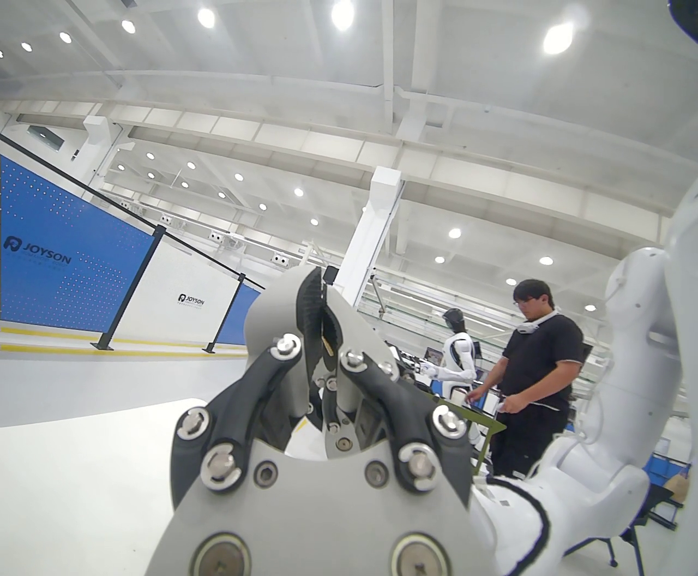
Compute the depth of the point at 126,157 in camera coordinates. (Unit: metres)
7.16 m.
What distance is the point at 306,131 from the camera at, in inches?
210 in.
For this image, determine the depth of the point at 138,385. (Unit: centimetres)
193 cm.
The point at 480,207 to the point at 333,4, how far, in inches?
155 in.
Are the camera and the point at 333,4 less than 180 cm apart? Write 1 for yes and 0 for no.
0
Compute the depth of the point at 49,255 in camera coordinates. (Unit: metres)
1.69 m.
